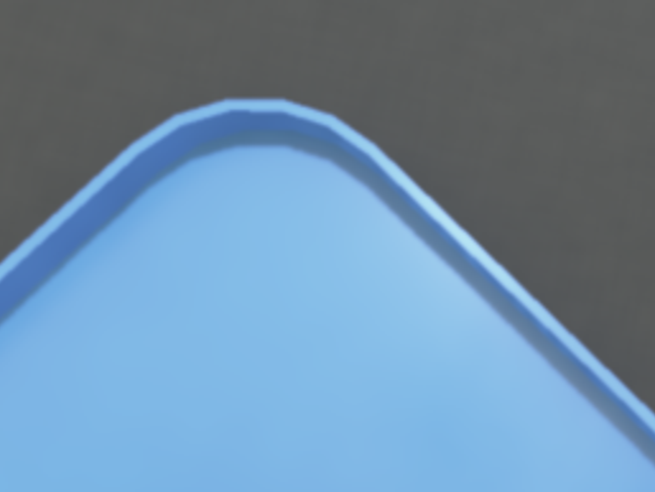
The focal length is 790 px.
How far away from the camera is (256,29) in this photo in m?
0.212

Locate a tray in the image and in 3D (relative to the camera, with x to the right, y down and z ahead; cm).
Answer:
[253, 429], at (-1.6, 4.3, 18.9)

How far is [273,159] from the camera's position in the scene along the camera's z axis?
0.659 ft

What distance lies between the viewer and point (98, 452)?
19.4 centimetres

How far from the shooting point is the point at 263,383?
190 mm

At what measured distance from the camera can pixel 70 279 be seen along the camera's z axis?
20.3 centimetres

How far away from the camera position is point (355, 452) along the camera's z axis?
0.183 meters

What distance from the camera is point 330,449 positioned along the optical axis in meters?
0.185

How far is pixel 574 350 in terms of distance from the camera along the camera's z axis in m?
0.167
